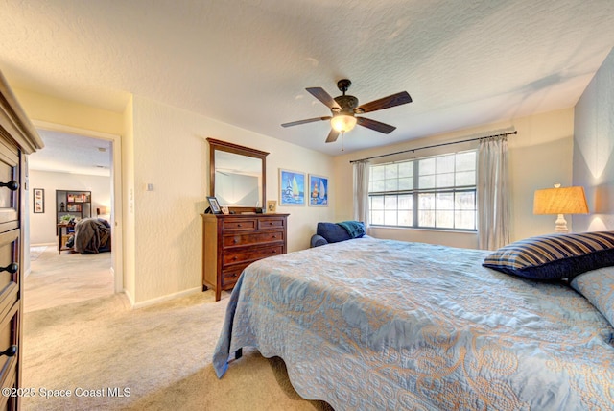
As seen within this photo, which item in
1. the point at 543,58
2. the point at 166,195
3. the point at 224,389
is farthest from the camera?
the point at 166,195

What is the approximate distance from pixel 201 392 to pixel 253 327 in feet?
1.48

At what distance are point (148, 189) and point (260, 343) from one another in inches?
86.4

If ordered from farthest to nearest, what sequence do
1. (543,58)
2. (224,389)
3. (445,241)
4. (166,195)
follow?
1. (445,241)
2. (166,195)
3. (543,58)
4. (224,389)

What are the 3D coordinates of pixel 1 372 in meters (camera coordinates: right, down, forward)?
(-0.97, 0.53, 0.70)

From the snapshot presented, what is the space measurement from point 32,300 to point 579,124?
21.9 feet

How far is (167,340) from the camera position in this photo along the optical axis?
188cm

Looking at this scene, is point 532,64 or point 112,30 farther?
point 532,64

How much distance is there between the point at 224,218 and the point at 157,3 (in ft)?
6.44

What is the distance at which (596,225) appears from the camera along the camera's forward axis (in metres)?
2.10

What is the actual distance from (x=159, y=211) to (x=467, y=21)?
3.37 metres

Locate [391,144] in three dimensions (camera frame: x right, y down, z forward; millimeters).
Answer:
(1631, -1170, 4230)

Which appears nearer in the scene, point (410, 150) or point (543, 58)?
point (543, 58)

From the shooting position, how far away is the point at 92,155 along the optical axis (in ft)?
15.9

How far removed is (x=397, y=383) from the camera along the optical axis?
0.86m

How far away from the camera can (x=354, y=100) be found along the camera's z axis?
2.02 meters

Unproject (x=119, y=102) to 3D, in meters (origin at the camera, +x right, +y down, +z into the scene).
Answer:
(-2.23, -1.23, 2.62)

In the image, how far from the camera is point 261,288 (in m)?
1.48

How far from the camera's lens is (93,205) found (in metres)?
7.35

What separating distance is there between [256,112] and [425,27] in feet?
6.53

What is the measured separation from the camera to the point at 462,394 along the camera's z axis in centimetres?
70

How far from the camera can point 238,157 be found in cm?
339

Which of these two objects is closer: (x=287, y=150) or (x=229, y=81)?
(x=229, y=81)
